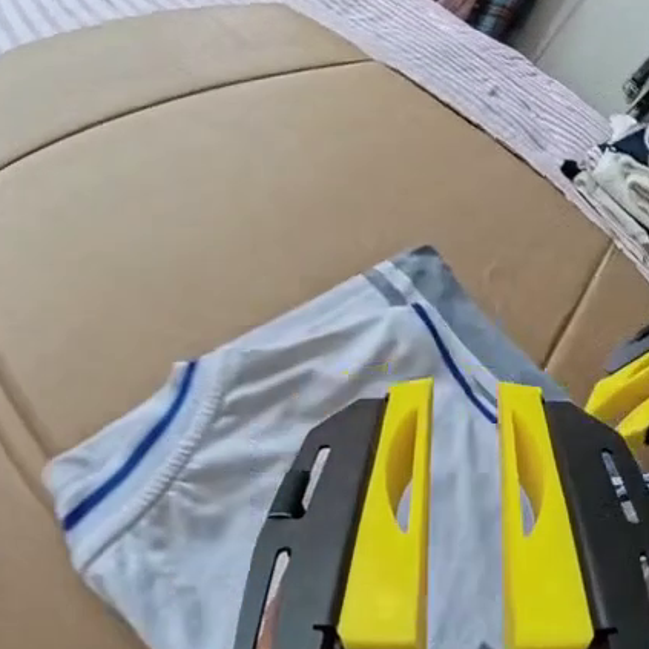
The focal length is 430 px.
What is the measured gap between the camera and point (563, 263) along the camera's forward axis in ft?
2.030

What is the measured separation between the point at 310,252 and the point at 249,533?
310mm

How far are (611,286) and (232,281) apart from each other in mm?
607

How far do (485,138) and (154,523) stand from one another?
86.8 centimetres

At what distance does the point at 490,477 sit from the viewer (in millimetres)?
349

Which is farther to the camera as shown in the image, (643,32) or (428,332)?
(643,32)

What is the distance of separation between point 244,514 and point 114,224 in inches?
13.52

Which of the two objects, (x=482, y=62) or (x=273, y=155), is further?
(x=482, y=62)

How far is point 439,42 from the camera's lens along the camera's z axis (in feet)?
3.942

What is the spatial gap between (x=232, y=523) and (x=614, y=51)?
112.12 inches

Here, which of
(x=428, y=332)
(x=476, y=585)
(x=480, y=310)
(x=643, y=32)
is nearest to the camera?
(x=476, y=585)

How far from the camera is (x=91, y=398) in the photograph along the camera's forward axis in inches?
13.65

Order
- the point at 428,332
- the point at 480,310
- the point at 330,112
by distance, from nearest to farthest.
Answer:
1. the point at 428,332
2. the point at 480,310
3. the point at 330,112

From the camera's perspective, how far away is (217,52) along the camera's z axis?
764 mm

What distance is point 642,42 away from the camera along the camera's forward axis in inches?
66.88

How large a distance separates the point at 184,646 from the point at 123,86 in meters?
0.748

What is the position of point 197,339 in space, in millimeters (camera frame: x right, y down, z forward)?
(-118, 12, 401)

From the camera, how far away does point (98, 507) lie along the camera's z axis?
282mm

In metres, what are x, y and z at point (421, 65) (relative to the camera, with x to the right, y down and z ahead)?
(0.206, -0.679, 1.010)

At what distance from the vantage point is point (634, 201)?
31.09 inches

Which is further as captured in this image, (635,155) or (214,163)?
(635,155)

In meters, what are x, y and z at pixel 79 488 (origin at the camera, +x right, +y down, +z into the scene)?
(-0.190, 0.111, 0.290)

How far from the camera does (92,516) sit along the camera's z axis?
276 mm
